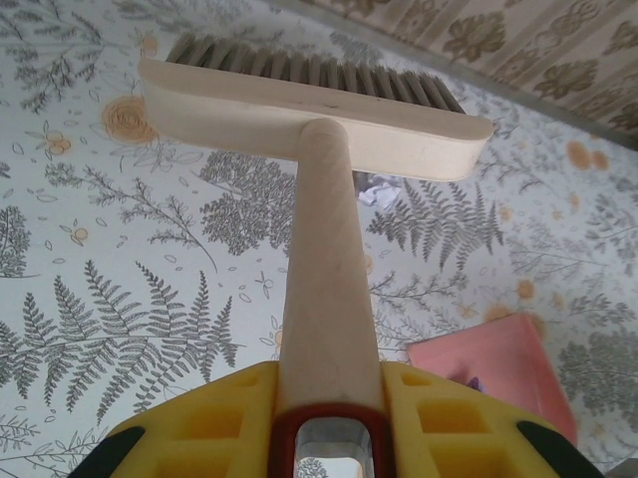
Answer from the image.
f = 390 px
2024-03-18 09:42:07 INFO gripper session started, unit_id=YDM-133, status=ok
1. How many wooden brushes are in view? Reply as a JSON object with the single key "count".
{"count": 1}
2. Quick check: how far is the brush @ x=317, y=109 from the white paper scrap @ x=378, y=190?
The direct distance between the brush @ x=317, y=109 and the white paper scrap @ x=378, y=190 works out to 16.6 cm.
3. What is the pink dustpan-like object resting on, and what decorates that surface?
A pale surface with a plant pattern
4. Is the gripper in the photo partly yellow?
Yes, it is partly yellow
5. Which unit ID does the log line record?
YDM-133
